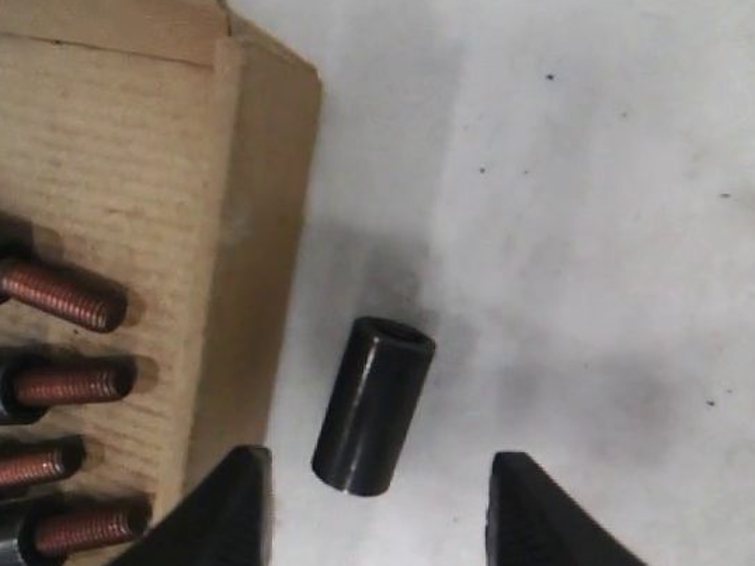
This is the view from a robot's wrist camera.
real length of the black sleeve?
around 3.6 cm
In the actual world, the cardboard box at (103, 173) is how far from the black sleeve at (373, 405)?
around 8.7 cm
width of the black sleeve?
around 1.7 cm
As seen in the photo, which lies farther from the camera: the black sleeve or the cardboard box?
the cardboard box
